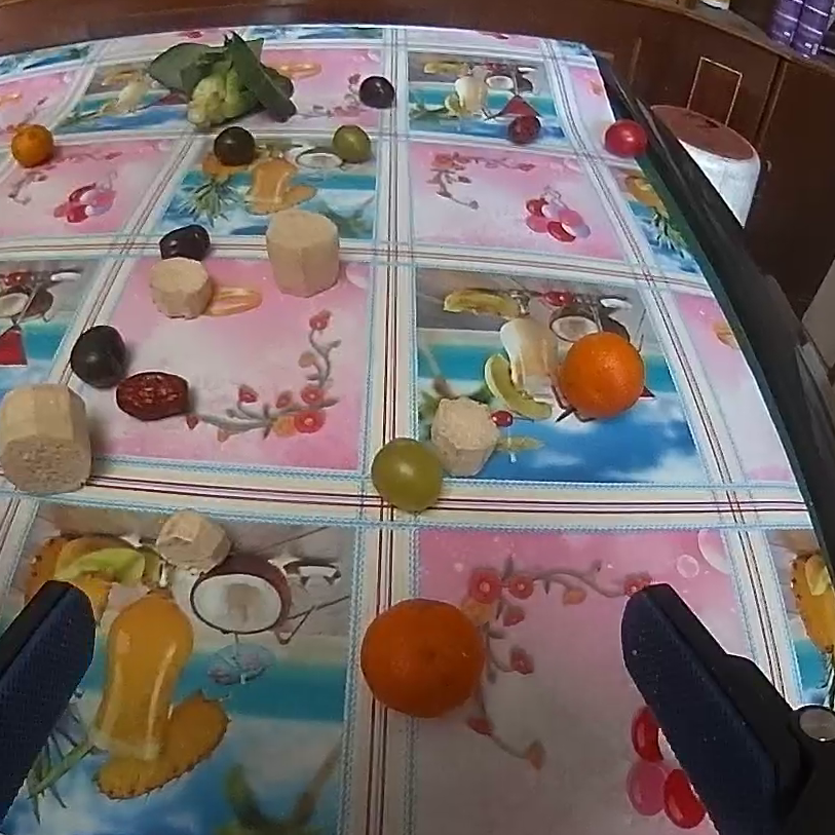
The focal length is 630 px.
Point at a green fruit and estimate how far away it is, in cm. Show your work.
Location: (405, 475)
Endpoints: (372, 463), (441, 486)
Size in pixels = sqrt((441 - 372)^2 + (486 - 463)^2) = 73 px
True size: about 2.5 cm
Distance = focal length * true size / size in pixels = 630 * 2.5 / 73 = 21.6 cm
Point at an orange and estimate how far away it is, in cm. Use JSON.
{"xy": [422, 655], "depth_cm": 16.2}
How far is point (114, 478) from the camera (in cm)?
23.0
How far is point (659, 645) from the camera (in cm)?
9.1
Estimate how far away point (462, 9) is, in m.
1.08
